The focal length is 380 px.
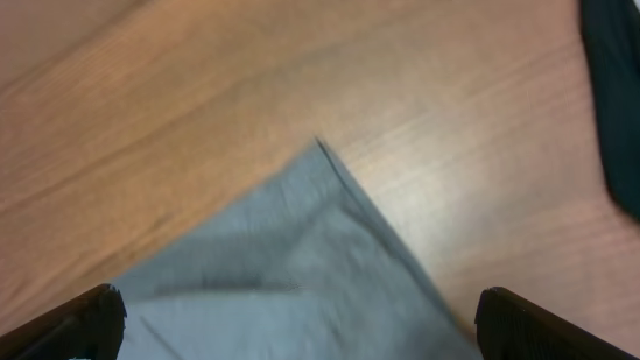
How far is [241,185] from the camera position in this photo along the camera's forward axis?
35.0 cm

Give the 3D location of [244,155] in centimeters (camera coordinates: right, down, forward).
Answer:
(-7.2, -2.3, 35.5)

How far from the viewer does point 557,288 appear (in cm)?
27.2

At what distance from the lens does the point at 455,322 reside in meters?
0.285

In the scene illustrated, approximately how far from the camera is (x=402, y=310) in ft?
0.971

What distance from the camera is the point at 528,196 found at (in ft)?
0.938

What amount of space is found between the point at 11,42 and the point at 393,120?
17.32 inches

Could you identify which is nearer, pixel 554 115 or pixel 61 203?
pixel 554 115

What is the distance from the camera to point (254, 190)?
0.346 m

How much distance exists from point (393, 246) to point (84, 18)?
1.397ft

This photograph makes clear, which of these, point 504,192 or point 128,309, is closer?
point 504,192

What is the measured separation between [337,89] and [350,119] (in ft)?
0.105

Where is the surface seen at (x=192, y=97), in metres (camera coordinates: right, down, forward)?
(-0.132, -0.086, 0.382)

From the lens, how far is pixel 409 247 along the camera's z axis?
0.992 ft

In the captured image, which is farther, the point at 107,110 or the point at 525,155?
the point at 107,110

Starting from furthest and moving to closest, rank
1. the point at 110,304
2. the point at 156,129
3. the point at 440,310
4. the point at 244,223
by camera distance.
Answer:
the point at 156,129 > the point at 244,223 > the point at 440,310 > the point at 110,304

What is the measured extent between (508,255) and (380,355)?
121 millimetres

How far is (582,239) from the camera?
0.273m

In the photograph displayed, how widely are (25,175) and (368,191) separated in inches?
16.02

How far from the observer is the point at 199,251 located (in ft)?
1.151

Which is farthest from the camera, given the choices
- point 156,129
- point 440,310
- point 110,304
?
point 156,129

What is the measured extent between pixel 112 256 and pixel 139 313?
2.60 inches

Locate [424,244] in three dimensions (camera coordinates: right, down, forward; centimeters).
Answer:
(8.1, 5.0, 30.0)
